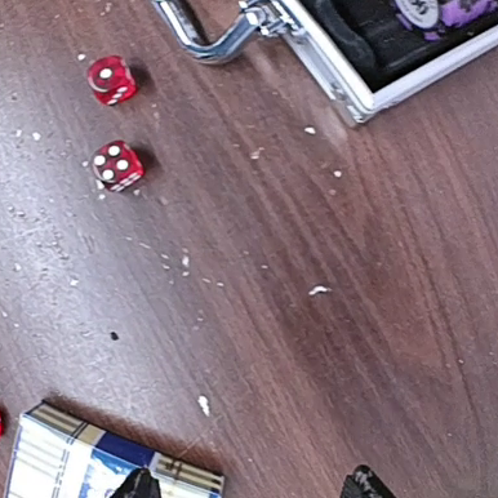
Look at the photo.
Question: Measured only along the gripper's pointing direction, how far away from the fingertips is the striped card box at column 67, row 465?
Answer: 4.8 cm

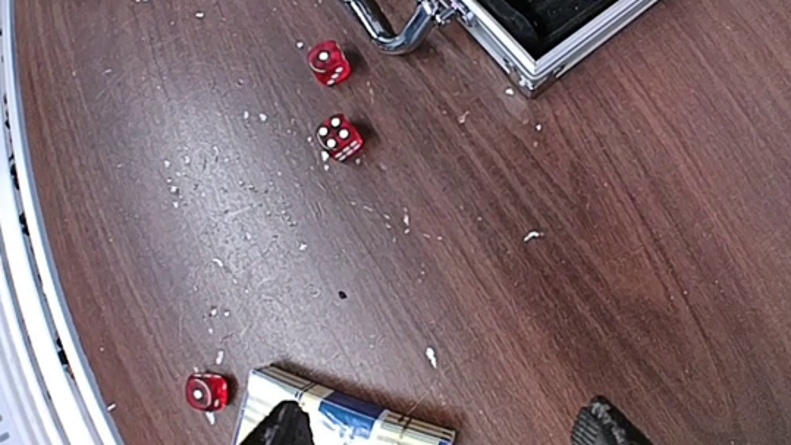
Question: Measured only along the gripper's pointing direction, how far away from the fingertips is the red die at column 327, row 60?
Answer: 16.5 cm

